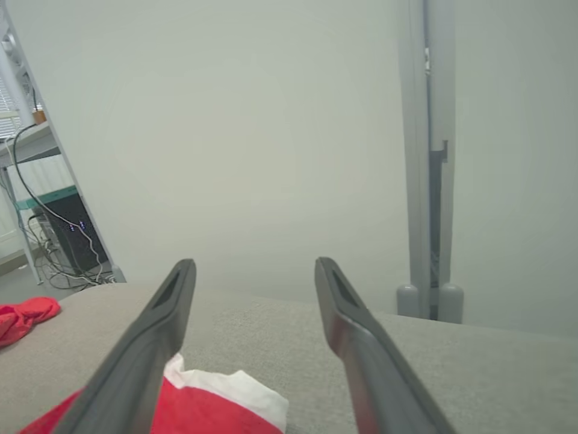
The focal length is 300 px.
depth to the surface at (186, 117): 26.2in
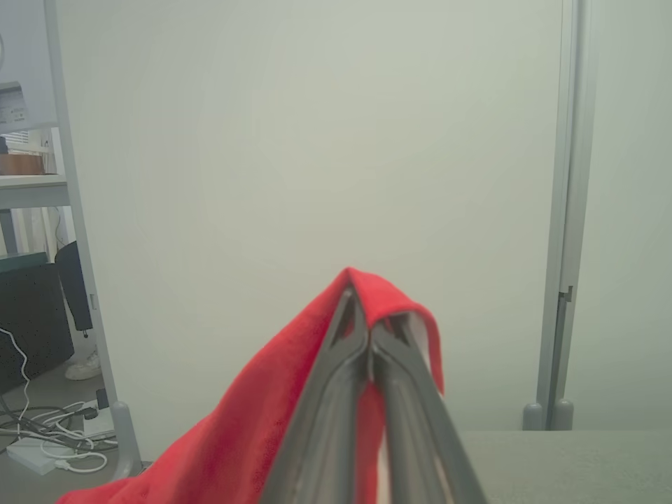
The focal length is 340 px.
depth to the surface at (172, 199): 29.3in
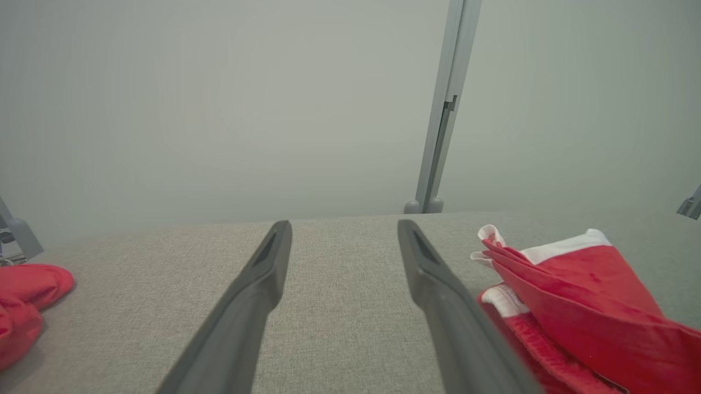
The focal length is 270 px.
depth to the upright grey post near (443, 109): 24.6in
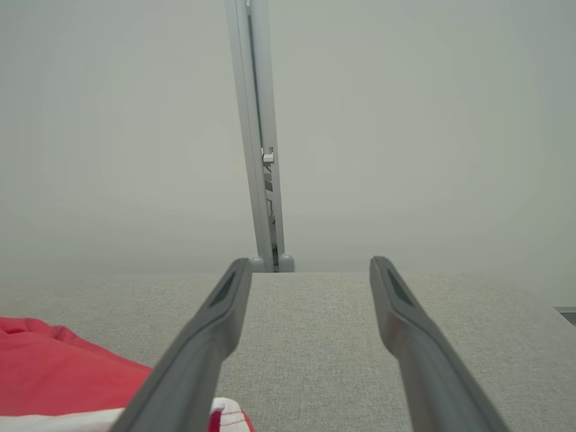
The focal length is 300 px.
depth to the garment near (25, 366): 8.0in
